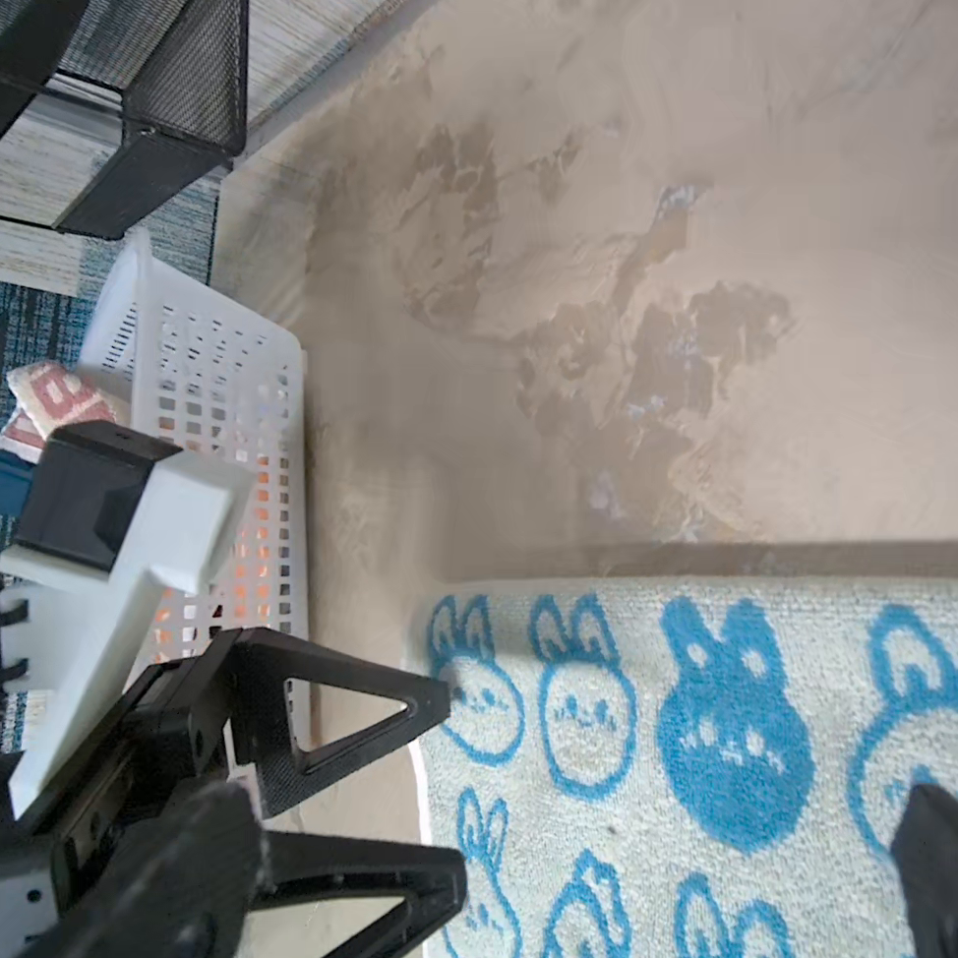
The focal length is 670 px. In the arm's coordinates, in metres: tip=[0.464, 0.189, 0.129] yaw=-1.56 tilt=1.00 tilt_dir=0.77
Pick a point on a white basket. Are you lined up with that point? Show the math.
White basket: at (210, 368)
Going straight down, the gripper lands at: (884, 723)
Gap right in the picture ~ -0.345 m
Gap up in the picture ~ 0.152 m
Picture right, in the arm's axes = (cos(yaw), sin(yaw)) = (cos(-1.56), sin(-1.56)) = (0.011, -1.000)
Picture up, in the arm's axes = (-sin(yaw), cos(yaw)) = (1.000, 0.011)
Move = gap right * picture right + gap up * picture up = -0.345 * (0.011, -1.000) + 0.152 * (1.000, 0.011) = (0.148, 0.347) m
New position = tip + move = (0.464, 0.189) + (0.148, 0.347) = (0.612, 0.536) m
Length of the move = sqrt(0.148**2 + 0.347**2) = 0.377 m
Lined up (within 0.02 m)? 0.377 >= 0.02, so no
